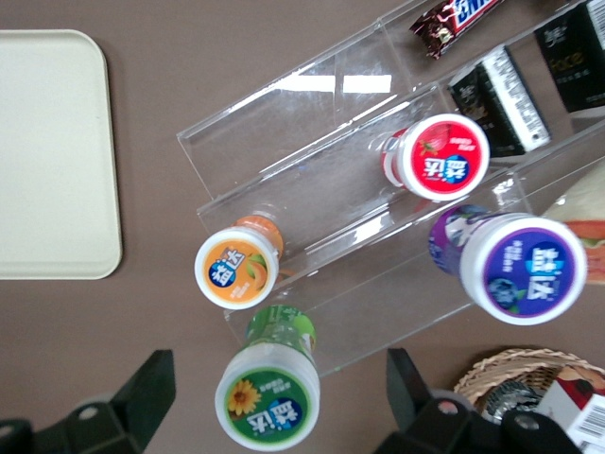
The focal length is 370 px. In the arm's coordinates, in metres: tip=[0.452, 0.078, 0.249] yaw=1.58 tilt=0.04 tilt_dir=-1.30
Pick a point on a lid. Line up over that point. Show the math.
Lid: pixel (276, 383)
Spot straight below the gripper: (301, 276)
Error right in the picture ≈ -0.007 m
Error up in the picture ≈ -0.031 m
Picture right, in the arm's axes = (cos(yaw), sin(yaw)) = (cos(1.58), sin(1.58)) = (-0.009, 1.000)
Picture up, in the arm's axes = (-sin(yaw), cos(yaw)) = (-1.000, -0.009)
Move = error right × picture right + error up × picture up = -0.007 × (-0.009, 1.000) + (-0.031) × (-1.000, -0.009) = (0.031, -0.007) m
Goal = tip + move = (0.452, 0.078) + (0.031, -0.007) = (0.483, 0.071) m
Length of the move = √(0.031² + (-0.007)²) = 0.032 m
Already lined up (within 0.02 m)? 0.032 ≥ 0.02, so no
